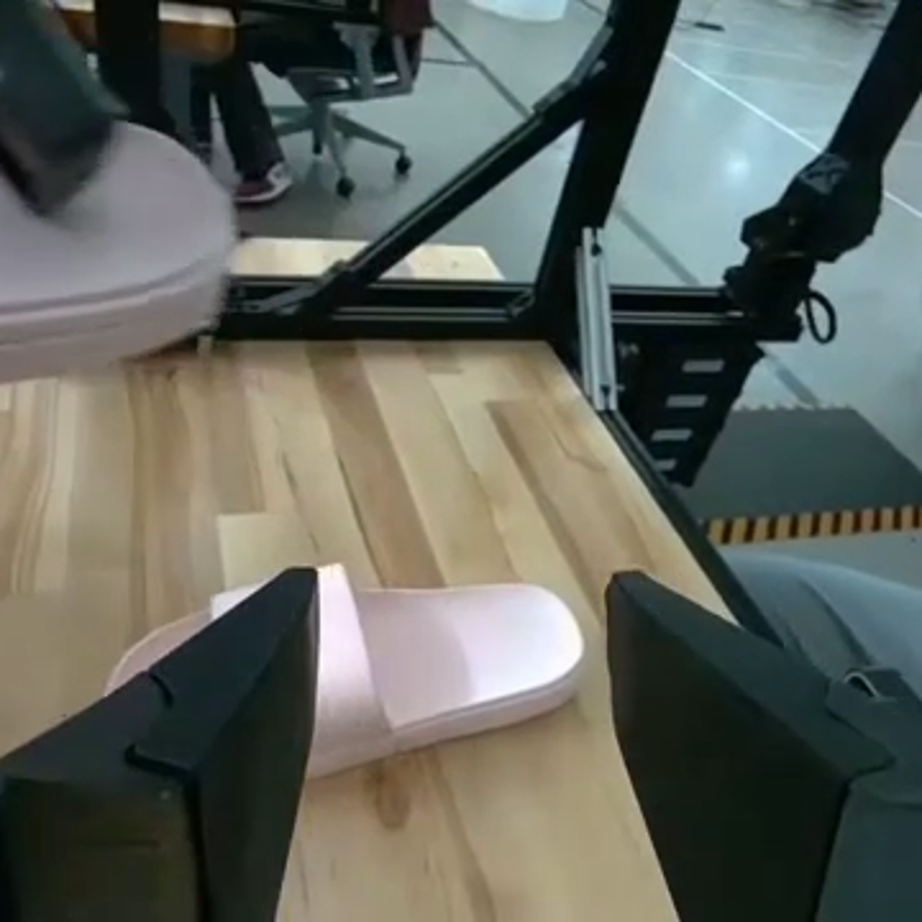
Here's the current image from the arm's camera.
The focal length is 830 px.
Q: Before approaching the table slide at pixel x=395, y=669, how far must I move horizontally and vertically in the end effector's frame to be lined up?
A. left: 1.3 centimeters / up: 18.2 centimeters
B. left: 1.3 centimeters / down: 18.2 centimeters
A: B
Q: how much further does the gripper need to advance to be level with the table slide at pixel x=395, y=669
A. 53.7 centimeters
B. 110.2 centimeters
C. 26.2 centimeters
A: C
